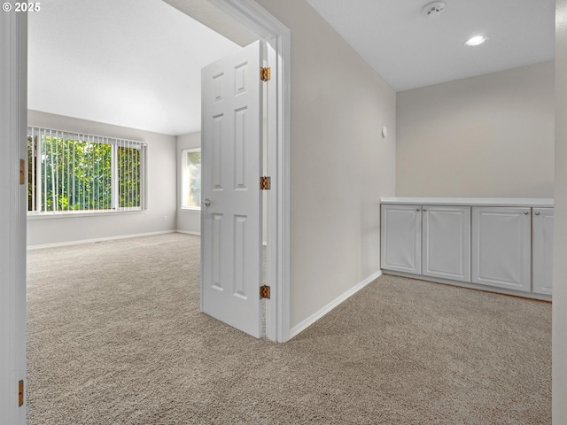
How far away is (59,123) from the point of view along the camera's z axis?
532 centimetres

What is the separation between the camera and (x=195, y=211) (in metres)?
6.91

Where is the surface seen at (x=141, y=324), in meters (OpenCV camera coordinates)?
(-1.07, 0.84, 2.19)

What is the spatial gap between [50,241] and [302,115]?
5.58m

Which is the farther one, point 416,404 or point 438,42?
point 438,42

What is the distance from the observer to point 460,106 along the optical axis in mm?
3574

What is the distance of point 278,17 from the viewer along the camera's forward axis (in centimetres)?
188

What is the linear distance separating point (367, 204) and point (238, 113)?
5.88 feet

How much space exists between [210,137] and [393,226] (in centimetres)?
237

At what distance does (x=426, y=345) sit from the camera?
189 cm

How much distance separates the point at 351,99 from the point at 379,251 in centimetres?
181

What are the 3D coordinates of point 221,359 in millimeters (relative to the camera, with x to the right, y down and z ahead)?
(-371, 870, 1728)

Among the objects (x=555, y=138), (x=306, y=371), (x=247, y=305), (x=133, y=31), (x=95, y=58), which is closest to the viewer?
(x=555, y=138)

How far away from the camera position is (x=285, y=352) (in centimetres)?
180

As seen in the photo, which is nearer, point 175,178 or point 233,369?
point 233,369

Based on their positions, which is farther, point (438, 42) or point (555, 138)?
point (438, 42)

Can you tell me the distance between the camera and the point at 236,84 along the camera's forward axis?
2.09 metres

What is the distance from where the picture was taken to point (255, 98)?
1.95m

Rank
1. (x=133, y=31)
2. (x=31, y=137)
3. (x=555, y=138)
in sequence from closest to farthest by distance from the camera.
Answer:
(x=555, y=138) < (x=133, y=31) < (x=31, y=137)

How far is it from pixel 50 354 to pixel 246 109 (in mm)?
1961

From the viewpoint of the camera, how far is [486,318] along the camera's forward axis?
2344 millimetres

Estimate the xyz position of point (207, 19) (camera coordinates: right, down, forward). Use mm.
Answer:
(-572, -1454, 2197)

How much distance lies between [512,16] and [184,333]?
3.53 metres
